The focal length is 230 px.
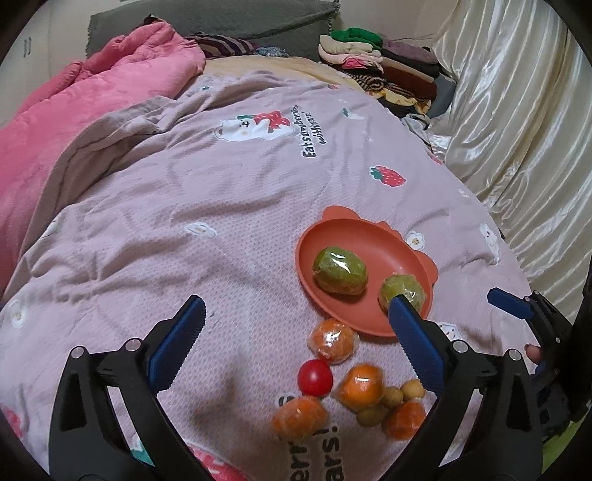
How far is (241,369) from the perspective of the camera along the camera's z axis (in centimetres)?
15.5

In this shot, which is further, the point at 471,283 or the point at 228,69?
the point at 228,69

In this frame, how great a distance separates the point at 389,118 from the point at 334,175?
1.595 feet

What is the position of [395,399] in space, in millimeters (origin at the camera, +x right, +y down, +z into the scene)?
(91, 148, 154)

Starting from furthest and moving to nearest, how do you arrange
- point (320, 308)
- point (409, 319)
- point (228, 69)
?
1. point (228, 69)
2. point (320, 308)
3. point (409, 319)

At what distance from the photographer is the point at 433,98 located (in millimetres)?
1299

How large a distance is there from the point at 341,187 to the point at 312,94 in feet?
1.555

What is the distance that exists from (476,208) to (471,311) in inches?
11.26

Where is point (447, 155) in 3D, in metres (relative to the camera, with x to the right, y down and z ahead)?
(0.910, -0.489, 1.086)

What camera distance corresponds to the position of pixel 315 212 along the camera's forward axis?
10.93 inches

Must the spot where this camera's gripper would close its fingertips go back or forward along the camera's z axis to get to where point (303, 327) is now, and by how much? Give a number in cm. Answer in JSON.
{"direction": "forward", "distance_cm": 6.3}

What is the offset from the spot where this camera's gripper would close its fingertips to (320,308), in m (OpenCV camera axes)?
(0.023, 0.033, 0.078)

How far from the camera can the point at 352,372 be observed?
0.156 meters

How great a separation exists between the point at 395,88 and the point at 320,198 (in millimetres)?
1567

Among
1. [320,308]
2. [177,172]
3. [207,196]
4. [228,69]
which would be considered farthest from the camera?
[228,69]

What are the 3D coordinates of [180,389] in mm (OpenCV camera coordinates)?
(-89, 117, 129)

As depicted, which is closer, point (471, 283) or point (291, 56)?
point (471, 283)

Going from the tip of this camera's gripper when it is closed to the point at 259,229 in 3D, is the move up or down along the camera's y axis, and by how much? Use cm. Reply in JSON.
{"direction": "up", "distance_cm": 4.3}

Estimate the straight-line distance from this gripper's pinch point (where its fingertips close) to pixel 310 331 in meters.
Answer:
0.081

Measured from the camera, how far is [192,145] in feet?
1.037

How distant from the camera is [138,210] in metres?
0.205

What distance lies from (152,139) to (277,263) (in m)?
0.296

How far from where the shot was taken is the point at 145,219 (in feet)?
0.652

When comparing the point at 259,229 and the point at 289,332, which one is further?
the point at 259,229

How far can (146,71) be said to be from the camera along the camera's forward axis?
0.351 metres

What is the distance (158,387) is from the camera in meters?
0.055

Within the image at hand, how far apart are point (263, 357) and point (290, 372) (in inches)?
1.01
